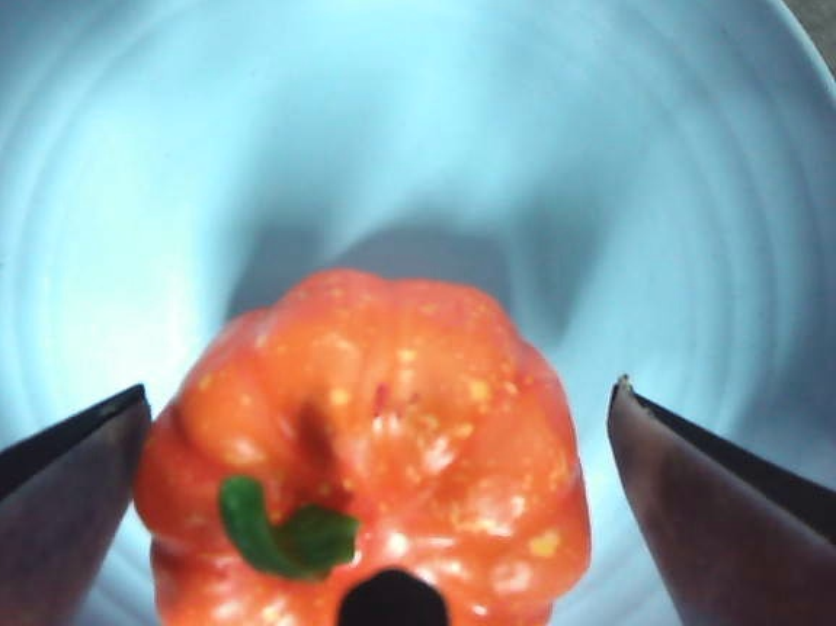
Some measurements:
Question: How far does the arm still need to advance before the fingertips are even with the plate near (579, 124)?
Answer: 0.032 m from the fingertips.

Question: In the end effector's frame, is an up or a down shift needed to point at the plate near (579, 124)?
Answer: Shift up.

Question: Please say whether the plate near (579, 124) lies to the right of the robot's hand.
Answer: yes

